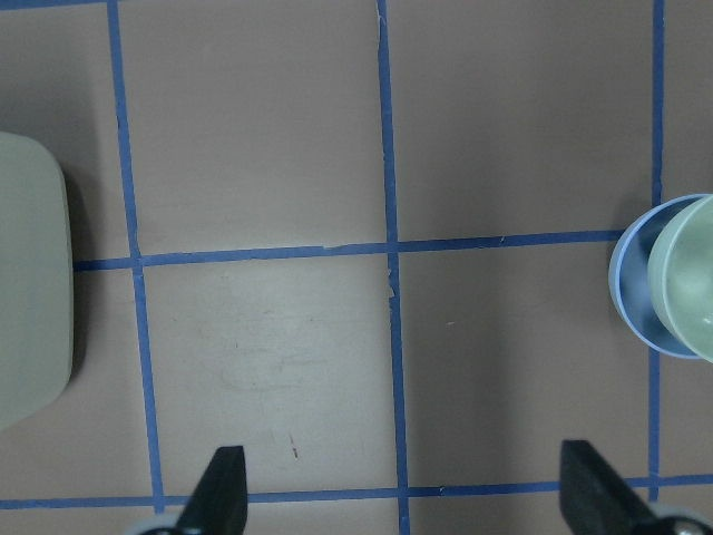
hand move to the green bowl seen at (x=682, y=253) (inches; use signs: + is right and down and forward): (+11, -1, +12)
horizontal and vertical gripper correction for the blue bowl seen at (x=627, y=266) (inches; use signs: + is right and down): (+8, -1)
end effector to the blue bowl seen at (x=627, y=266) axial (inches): 11
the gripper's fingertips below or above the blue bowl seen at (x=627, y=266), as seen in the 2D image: below
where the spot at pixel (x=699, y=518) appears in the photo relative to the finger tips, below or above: below
